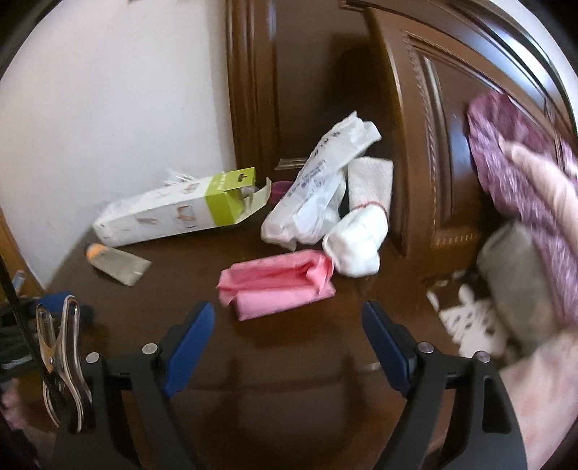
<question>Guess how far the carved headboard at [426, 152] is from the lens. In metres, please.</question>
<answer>0.189 metres</answer>
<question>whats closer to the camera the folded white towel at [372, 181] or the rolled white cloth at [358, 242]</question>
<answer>The rolled white cloth</answer>
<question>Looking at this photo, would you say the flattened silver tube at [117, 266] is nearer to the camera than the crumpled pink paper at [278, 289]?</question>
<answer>Nope</answer>
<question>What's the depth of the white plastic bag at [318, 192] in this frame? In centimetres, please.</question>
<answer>16.5 centimetres</answer>
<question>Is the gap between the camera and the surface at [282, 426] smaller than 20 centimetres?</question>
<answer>Yep</answer>
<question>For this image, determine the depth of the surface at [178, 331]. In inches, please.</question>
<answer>3.1 inches</answer>
